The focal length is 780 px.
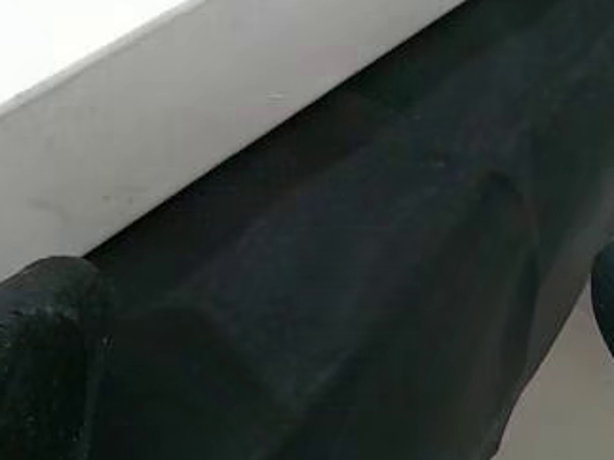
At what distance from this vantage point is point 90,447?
10.4 cm

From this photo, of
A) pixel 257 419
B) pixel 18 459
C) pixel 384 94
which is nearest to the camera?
pixel 18 459

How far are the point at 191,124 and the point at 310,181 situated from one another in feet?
0.083

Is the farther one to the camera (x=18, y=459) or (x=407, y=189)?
(x=407, y=189)

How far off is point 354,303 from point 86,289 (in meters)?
0.045

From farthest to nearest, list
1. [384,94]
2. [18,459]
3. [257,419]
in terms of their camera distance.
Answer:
[384,94] > [257,419] > [18,459]

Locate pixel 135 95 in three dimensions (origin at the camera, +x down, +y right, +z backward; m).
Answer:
(-0.019, -0.025, -0.110)

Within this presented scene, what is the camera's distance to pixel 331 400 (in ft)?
0.377

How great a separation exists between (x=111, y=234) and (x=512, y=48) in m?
0.096

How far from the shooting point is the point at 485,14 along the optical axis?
172 mm

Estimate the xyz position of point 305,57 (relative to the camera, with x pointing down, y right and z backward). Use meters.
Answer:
(-0.031, 0.000, -0.138)

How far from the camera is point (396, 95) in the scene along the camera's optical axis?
0.511ft

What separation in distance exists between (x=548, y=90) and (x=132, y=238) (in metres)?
0.092

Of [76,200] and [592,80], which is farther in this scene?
[592,80]

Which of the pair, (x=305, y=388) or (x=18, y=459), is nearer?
(x=18, y=459)

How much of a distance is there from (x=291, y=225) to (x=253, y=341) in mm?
23

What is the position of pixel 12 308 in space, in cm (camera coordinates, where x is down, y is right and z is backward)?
(0.8, -3.1, -8.0)

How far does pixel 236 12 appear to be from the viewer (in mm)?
120

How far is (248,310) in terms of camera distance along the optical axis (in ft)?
0.399

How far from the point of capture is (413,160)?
145 millimetres

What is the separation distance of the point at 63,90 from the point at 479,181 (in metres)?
0.080

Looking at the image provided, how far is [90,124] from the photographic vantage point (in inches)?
4.15

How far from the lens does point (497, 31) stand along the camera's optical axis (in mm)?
170
